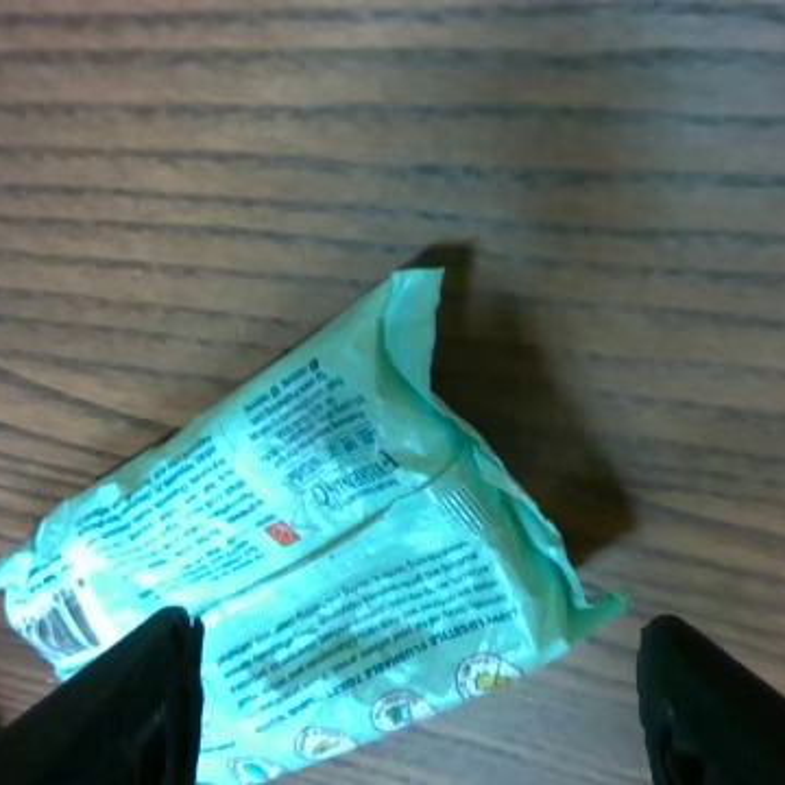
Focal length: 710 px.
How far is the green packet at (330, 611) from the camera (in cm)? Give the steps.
Actual size: about 7.0 cm
Edge pixels: (198, 420), (408, 723)
Apparent size = sqrt((408 - 198)^2 + (723 - 420)^2) = 369 px
Distance = focal length * actual size / apparent size = 710 * 7.0 / 369 = 13.5 cm
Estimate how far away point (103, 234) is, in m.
0.14
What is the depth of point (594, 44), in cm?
11.8
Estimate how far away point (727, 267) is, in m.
0.13
